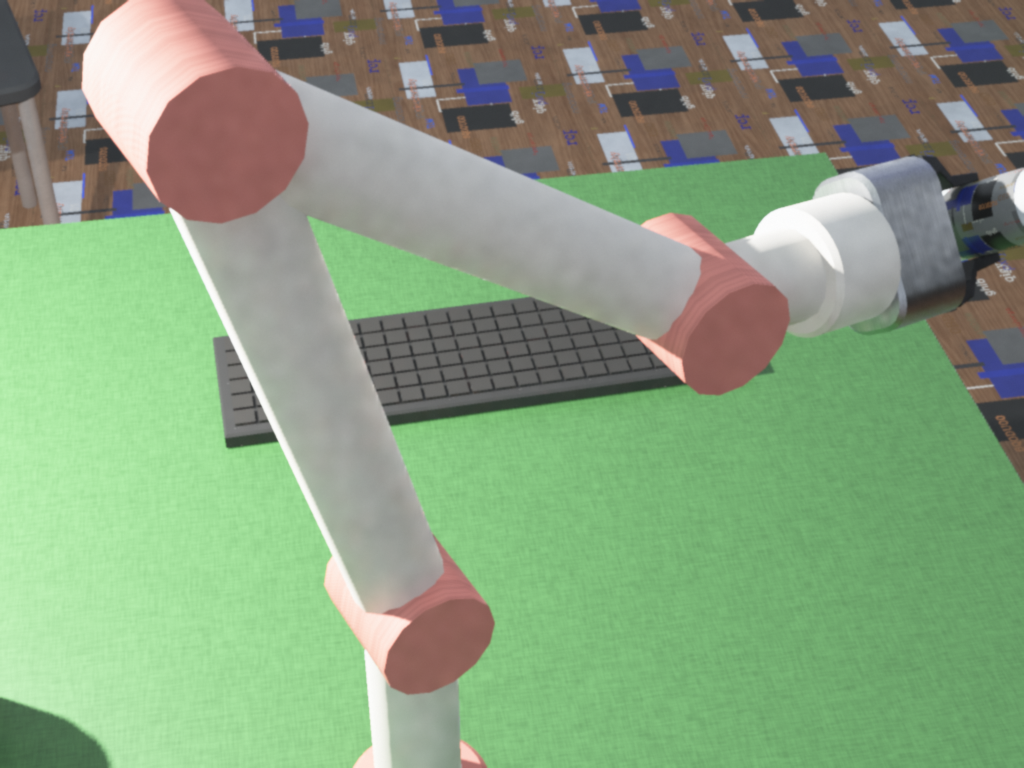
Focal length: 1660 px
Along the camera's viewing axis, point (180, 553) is 1.2 m out.
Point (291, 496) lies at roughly 1.3 m from the camera.
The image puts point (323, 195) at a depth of 0.7 m.
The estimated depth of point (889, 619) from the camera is 1.2 m.
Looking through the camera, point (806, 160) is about 1.6 m away.
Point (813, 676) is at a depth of 1.1 m.
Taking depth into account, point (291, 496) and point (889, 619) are 0.5 m apart.
